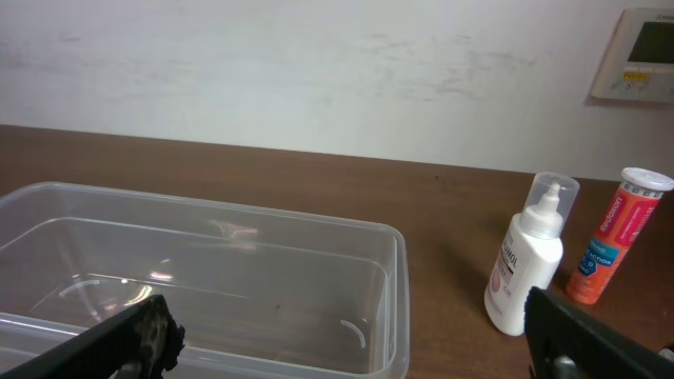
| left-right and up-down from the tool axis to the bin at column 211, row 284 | 11.7 centimeters left, 14.4 centimeters down |
